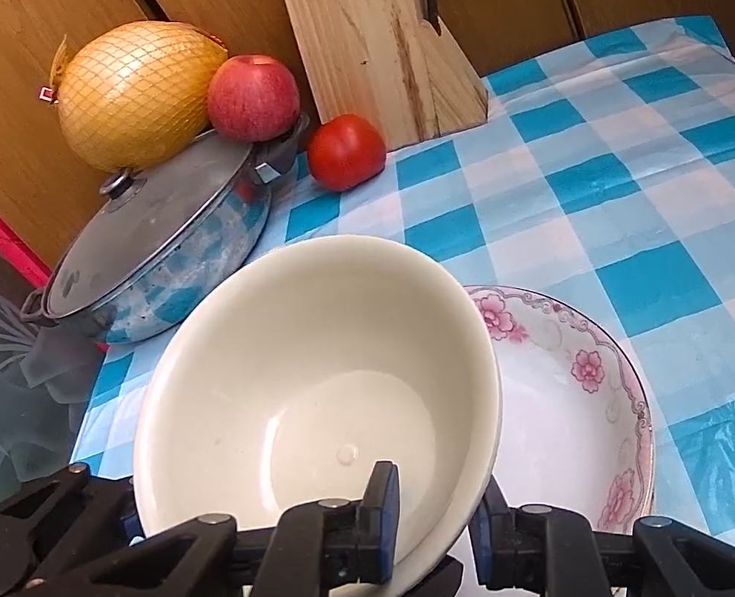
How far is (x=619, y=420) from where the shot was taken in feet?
0.603

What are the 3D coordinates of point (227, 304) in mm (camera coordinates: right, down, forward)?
(-43, 1, 167)

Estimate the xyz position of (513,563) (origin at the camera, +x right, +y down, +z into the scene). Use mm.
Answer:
(26, 47, 88)

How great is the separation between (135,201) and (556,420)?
40.1 cm

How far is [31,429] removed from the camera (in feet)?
2.500

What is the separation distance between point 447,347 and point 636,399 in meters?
0.088

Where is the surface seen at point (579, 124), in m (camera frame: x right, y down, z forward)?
(0.168, -0.145, 0.410)

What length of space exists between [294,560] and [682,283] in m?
0.261

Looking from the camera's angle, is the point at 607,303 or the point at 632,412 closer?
the point at 632,412

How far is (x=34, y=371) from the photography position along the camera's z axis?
801 mm

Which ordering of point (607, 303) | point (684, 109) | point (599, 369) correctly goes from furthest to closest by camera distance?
point (684, 109) > point (607, 303) > point (599, 369)

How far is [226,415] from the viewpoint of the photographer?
16.9 centimetres

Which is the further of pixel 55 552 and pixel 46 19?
pixel 46 19

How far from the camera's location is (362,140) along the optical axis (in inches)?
18.32

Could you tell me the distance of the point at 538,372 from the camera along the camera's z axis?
0.772 ft

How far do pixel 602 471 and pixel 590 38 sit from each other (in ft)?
1.599

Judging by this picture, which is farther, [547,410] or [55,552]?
[547,410]

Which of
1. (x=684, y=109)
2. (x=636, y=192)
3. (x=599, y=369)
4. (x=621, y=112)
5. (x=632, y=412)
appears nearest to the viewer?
(x=632, y=412)

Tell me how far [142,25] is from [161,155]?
12.6 centimetres

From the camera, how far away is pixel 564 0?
48.5 centimetres

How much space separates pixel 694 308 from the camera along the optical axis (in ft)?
0.807

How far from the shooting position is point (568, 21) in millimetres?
500

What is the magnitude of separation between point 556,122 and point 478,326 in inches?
14.37
